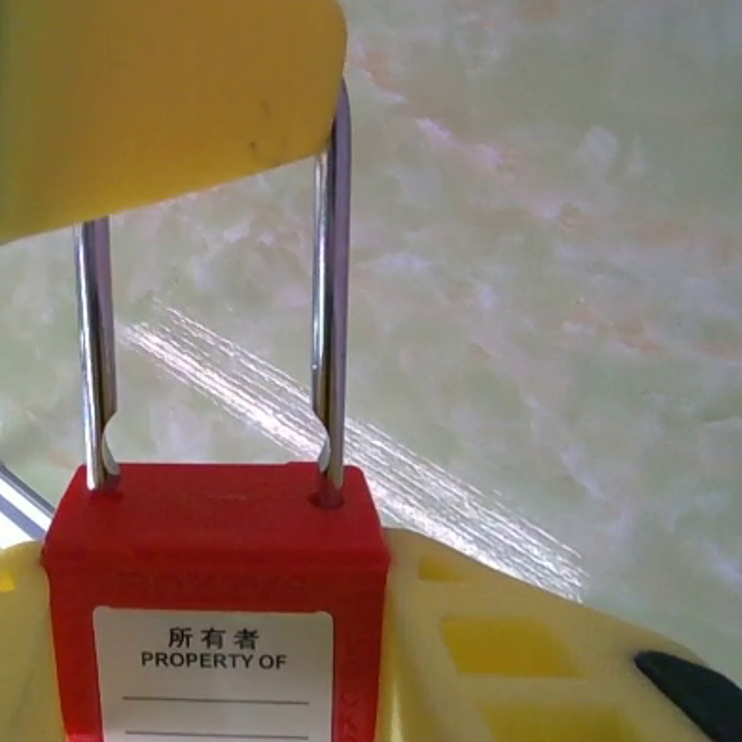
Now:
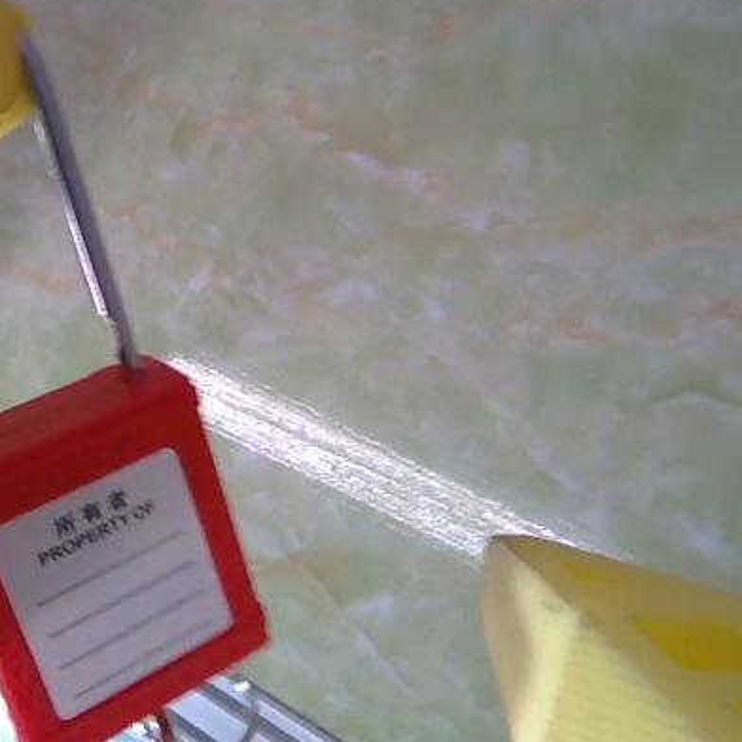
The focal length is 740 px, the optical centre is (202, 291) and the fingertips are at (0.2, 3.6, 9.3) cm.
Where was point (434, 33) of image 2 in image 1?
[537, 4]
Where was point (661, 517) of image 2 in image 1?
[686, 537]
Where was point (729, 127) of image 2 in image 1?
out of view
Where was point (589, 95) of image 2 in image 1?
[693, 95]
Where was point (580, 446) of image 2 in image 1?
[614, 455]
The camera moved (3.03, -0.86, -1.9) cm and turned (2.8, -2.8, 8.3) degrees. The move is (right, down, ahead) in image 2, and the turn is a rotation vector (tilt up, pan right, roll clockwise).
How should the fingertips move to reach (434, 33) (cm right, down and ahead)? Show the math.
Match in image 1: (537, 4)
Lens distortion: small
Corrected for the turn = (537, 4) rotated by (-2.8, 2.8, -8.3) degrees = (532, -9)
Disparity in x = 532 − 434 = 98 px
Pixels from centre = 532 − 202 = 330 px
Depth = (focal length × move right − pixels from centre × move ahead) / disparity = (740 × 3.03 − 330 × (-1.9)) / 98 = (2242.2 − (-627)) / 98 = 2869.2 / 98 = 29.3 cm
Right of the camera = (x − centre x) × depth / focal length = (434 − 202) × 29.3 / 740 = 9.2 cm
Down from the camera = (y − centre y) × depth / focal length = (33 − 291) × 29.3 / 740 = -10.2 cm
Offset = (right, down, depth) − fingertips = (9.2, -10.2, 29.3) − (0.2, 3.6, 9.3) = (9.0, -13.8, 20.0) cm
Between the fingers? no
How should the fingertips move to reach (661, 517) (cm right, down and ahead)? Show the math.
Match in image 1: (686, 537)
Lens distortion: small
Corrected for the turn = (686, 537) rotated by (-2.8, 2.8, -8.3) degrees = (783, 508)
Disparity in x = 783 − 661 = 122 px
Pixels from centre = 783 − 202 = 581 px
Depth = (focal length × move right − pixels from centre × move ahead) / disparity = (740 × 3.03 − 581 × (-1.9)) / 122 = (2242.2 − (-1103.9)) / 122 = 3346.1 / 122 = 27.4 cm
Right of the camera ≈ 17.3 cm
Down from the camera ≈ 8.5 cm
Offset = (right, down, depth) − fingertips = (17.3, 8.5, 27.4) − (0.2, 3.6, 9.3) = (17.1, 4.9, 18.1) cm
Between the fingers? no
